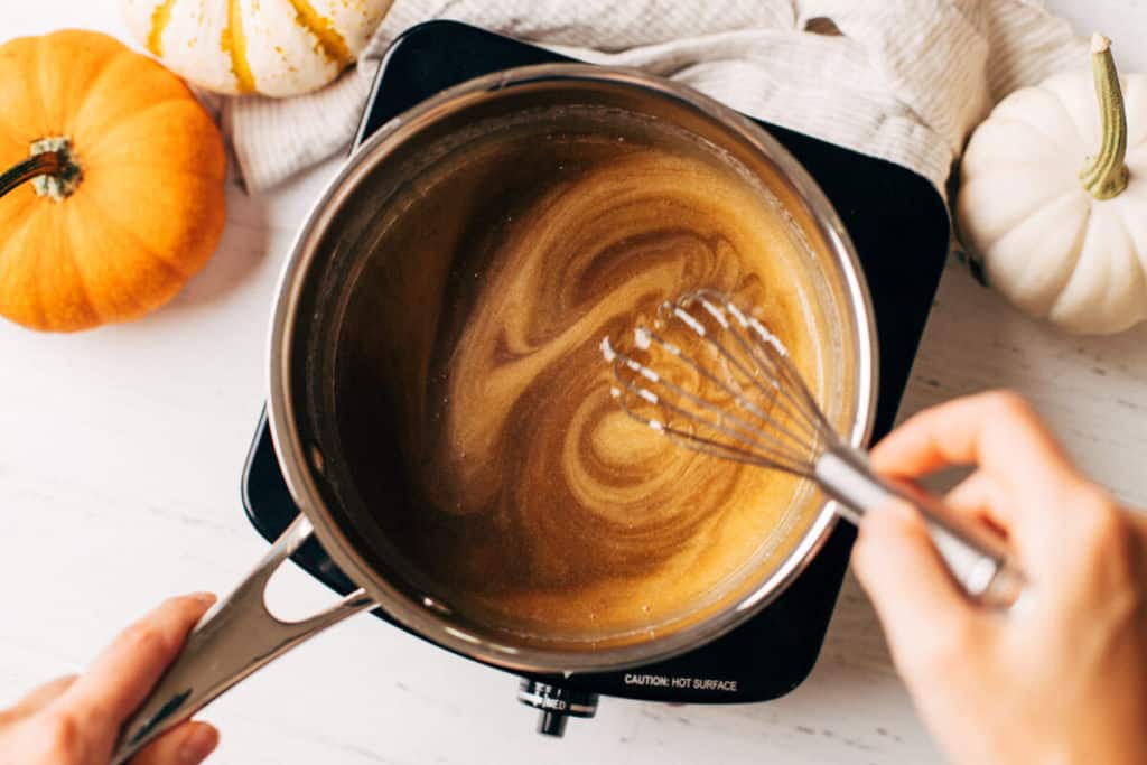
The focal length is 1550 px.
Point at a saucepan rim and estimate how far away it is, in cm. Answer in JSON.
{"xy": [295, 325], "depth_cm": 49.6}
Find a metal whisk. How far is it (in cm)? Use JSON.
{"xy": [776, 425], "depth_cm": 50.1}
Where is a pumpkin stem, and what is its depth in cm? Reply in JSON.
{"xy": [1113, 128], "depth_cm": 50.1}
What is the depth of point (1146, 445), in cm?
57.3
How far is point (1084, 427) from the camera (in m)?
0.573
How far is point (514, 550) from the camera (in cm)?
51.6
